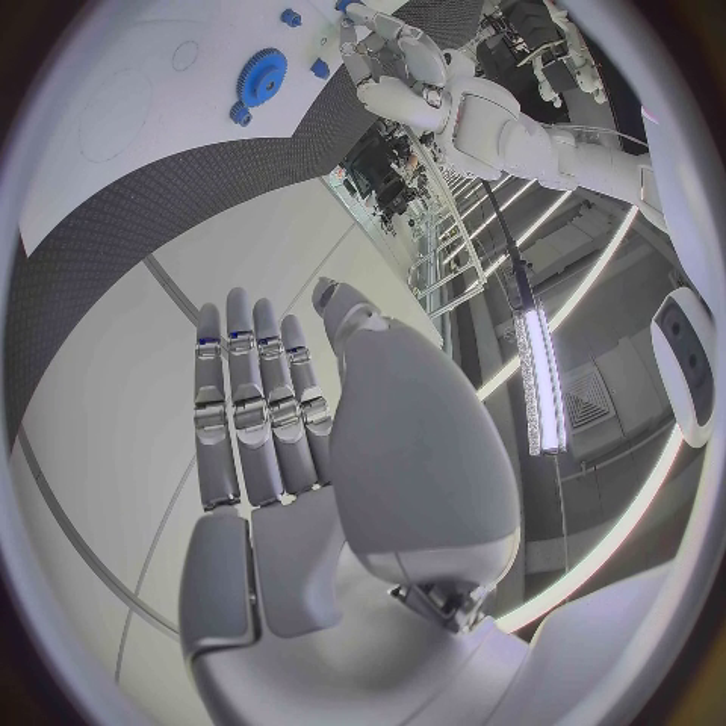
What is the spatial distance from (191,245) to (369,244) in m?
1.149

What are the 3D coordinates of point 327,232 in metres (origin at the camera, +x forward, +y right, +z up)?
(1.321, -0.203, 0.734)

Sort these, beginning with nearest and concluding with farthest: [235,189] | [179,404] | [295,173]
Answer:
[235,189], [295,173], [179,404]

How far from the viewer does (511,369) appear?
4.549 feet

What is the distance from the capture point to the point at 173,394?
837 millimetres

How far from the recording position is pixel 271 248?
1138 mm

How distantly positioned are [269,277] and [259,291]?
9.5cm

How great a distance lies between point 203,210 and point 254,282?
930mm

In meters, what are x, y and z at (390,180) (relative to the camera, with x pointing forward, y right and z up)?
(1.545, 0.309, 1.304)

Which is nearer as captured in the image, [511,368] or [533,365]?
[533,365]

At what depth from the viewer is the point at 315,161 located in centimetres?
47.0

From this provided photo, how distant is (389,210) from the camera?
1.908 m

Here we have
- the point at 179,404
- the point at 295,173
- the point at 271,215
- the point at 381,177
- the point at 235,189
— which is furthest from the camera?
the point at 381,177

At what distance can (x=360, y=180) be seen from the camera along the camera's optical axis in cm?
162.6

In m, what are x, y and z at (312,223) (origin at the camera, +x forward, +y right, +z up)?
(1.263, -0.301, 0.766)

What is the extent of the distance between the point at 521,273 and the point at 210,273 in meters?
1.468

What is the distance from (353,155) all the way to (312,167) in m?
1.383

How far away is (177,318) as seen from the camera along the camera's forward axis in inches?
33.05

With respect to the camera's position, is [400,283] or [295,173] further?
[400,283]

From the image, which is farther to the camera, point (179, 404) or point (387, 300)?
point (387, 300)

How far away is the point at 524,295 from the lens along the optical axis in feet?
1.776

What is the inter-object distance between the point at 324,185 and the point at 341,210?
200mm

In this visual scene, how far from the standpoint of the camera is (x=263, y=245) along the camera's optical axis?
111.2 cm
